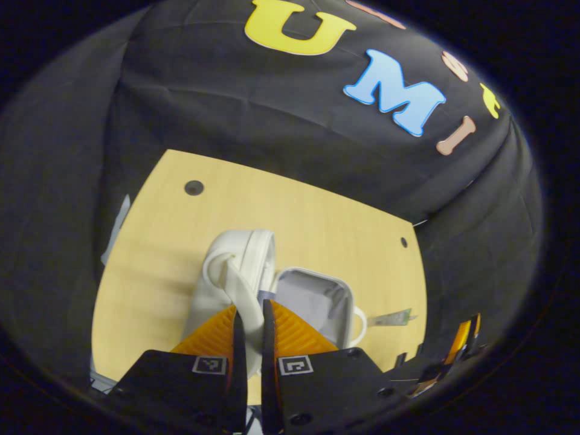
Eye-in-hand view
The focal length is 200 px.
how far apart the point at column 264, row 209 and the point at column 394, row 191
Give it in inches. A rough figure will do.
34
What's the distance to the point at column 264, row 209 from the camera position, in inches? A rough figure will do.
25
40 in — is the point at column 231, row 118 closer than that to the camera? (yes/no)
Yes.
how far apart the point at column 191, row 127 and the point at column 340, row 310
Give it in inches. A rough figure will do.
39
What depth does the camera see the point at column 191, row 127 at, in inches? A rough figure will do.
28
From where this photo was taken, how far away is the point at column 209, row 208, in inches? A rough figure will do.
22
